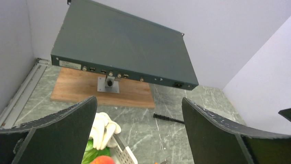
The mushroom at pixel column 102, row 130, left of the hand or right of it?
Left.

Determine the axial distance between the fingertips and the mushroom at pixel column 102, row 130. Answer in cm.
7.1 cm.

